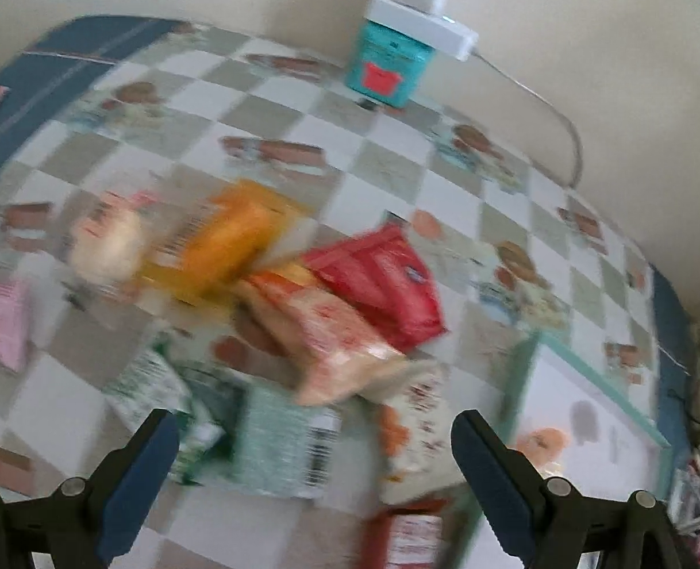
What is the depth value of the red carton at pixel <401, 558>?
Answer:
6.2 inches
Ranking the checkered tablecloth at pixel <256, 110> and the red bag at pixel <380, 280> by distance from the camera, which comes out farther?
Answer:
the checkered tablecloth
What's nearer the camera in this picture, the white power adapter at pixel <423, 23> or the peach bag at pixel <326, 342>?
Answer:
the peach bag
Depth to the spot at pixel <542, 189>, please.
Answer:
15.6 inches
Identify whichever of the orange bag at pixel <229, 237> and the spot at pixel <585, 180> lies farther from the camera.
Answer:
the spot at pixel <585, 180>
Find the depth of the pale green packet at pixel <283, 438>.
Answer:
6.7 inches
